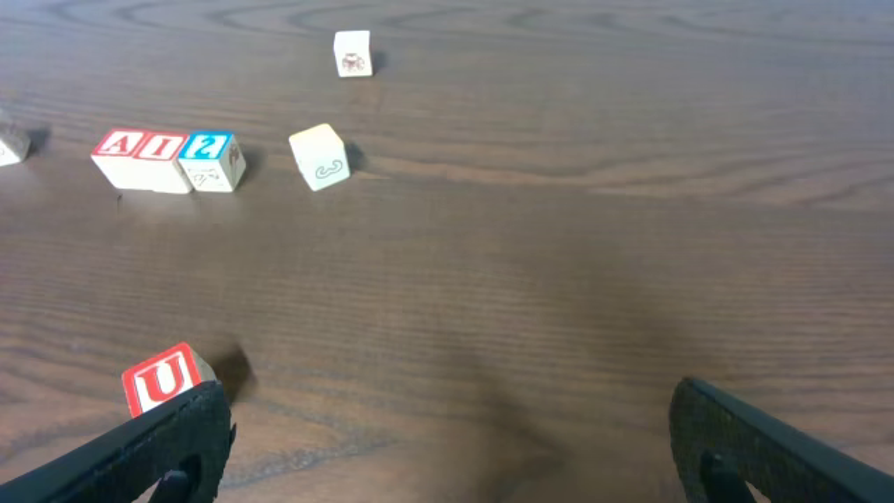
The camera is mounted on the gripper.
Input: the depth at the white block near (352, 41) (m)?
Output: About 0.401 m.
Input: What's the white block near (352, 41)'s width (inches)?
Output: Probably around 1.3 in.
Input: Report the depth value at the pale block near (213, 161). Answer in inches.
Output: Roughly 11.9 in.
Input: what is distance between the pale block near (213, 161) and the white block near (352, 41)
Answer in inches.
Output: Looks like 6.9 in.
